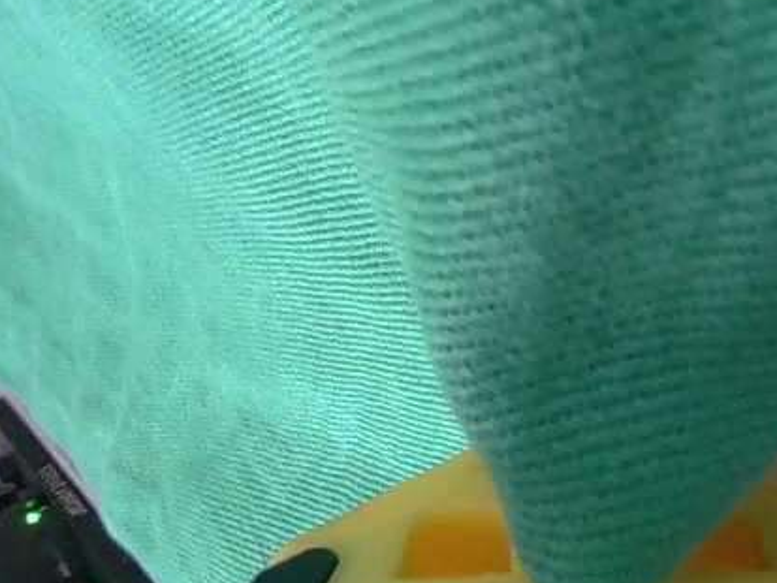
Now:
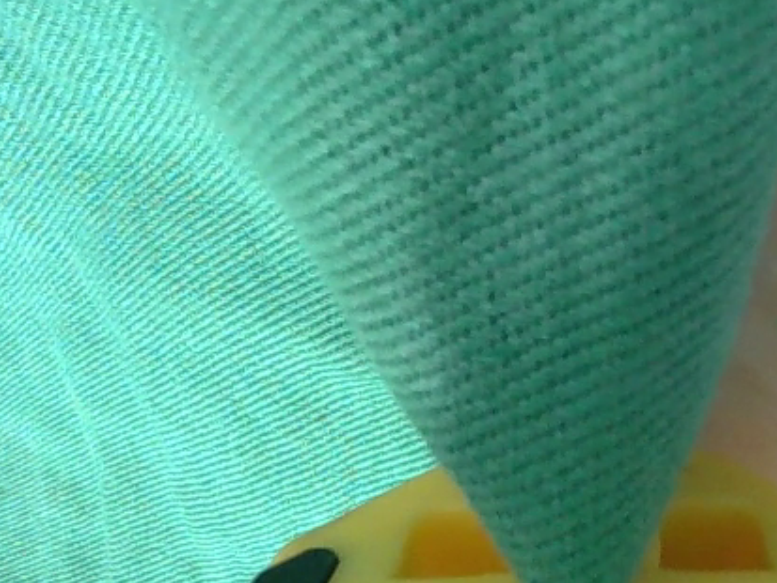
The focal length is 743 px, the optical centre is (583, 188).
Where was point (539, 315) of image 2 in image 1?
moved
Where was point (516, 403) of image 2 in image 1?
moved
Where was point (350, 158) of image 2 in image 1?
moved
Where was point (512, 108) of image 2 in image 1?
moved
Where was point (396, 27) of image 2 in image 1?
moved
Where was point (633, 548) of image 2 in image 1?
on the gripper
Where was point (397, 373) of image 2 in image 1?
moved
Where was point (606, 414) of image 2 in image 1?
moved
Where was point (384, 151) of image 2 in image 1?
moved
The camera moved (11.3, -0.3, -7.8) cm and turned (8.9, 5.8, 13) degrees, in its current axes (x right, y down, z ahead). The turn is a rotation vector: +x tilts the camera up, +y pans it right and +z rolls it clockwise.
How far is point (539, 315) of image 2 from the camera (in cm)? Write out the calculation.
In image 1: it moved, so can't triangulate
Depth ~ 6.2 cm
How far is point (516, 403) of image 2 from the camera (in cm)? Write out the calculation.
In image 1: it moved, so can't triangulate
Depth ~ 6.3 cm
